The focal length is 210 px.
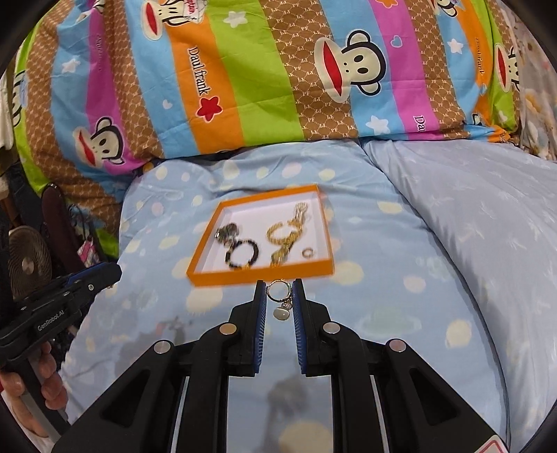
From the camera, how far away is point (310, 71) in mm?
413

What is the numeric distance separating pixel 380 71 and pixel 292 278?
1.809 feet

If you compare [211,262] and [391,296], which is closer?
[391,296]

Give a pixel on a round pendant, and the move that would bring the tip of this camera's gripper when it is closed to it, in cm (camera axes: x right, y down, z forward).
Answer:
[279, 296], offset (-0.1, 0.2, 0.1)

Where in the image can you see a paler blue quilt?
[487,227]

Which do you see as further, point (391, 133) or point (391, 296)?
point (391, 133)

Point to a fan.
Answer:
(26, 264)

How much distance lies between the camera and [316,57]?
1.299 feet

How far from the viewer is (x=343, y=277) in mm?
262

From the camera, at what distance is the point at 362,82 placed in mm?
420

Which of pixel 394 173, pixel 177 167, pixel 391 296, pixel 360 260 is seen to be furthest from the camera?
pixel 177 167

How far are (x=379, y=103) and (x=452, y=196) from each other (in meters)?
0.341

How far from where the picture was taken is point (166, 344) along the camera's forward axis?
6.3cm

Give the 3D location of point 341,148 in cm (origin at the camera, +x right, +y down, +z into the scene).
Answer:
(15.5, -21.6, 49.7)

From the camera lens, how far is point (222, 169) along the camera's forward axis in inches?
22.16

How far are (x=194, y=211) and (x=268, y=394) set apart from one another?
0.410m

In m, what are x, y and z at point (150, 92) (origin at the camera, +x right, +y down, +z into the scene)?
(-0.367, -0.403, 0.434)

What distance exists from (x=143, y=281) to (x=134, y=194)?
398 mm

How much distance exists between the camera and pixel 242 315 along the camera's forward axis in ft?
0.288

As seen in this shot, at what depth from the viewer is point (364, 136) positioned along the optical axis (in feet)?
1.711
